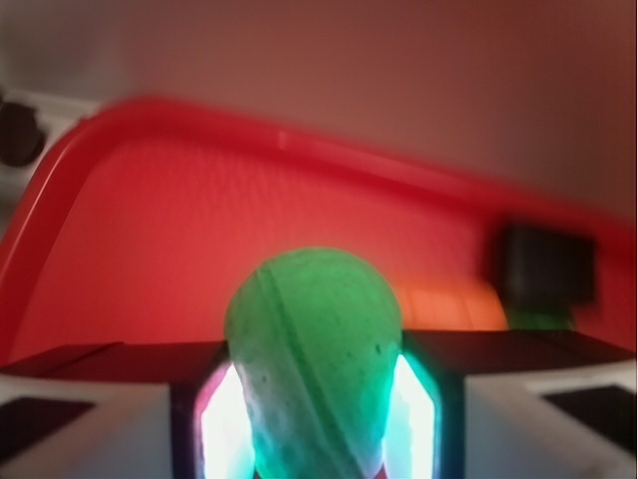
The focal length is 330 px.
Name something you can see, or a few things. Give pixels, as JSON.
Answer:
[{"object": "green ball", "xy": [313, 338]}, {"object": "carrot", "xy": [448, 306]}, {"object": "small black block", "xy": [546, 263]}]

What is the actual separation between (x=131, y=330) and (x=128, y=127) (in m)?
0.118

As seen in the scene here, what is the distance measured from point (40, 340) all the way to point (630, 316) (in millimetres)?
323

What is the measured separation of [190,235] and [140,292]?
0.133 feet

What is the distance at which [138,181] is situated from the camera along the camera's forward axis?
0.189 m

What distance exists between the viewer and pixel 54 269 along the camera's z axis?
0.172 metres

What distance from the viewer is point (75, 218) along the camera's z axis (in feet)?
0.593

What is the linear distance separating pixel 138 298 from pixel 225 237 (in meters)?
0.057

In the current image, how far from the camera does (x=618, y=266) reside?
16.9 cm

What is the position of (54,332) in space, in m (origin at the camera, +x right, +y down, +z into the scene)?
(-0.131, 0.047, 0.164)

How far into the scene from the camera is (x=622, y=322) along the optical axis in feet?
0.535

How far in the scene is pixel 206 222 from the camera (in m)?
0.184

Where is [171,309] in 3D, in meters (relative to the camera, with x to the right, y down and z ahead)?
(-0.069, 0.034, 0.171)

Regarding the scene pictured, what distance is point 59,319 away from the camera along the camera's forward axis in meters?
0.167

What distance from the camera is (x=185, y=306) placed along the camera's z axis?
0.171 m
